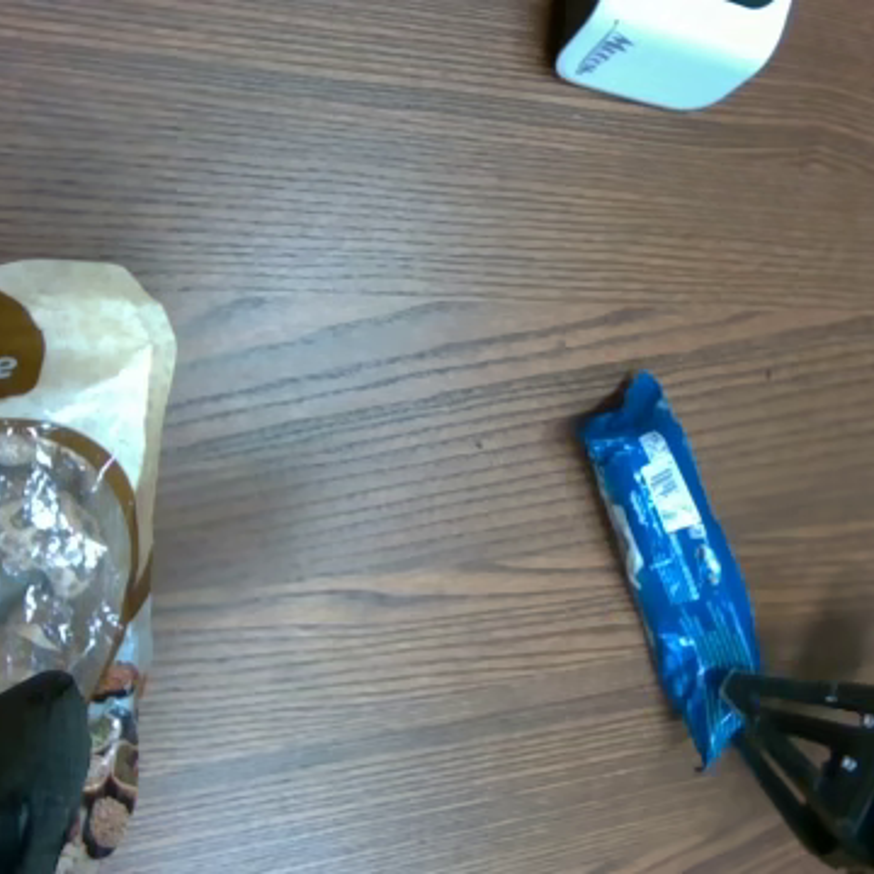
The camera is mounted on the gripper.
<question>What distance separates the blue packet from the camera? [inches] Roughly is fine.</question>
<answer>The distance between the lens and the blue packet is 15 inches.</answer>
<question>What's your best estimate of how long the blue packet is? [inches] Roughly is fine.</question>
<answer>The true length of the blue packet, not its pixel size, is 7 inches.</answer>
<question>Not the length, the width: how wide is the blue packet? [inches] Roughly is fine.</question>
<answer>To grasp the blue packet, the gripper must open about 2 inches.</answer>
